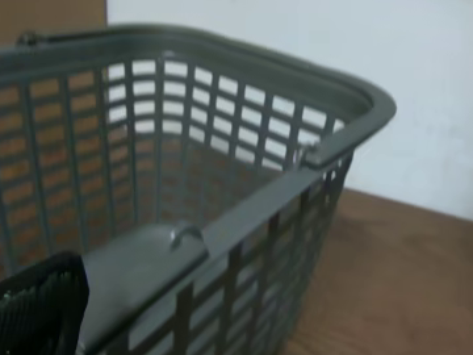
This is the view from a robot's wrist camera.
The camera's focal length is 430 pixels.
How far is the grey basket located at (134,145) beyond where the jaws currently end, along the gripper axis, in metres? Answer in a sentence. To be level with the grey basket located at (134,145), the gripper must still advance 0.36 m.
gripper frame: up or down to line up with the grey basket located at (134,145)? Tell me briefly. You'd move down.
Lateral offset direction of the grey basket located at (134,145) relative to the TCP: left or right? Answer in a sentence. To reach the grey basket located at (134,145), the hand has to go left.
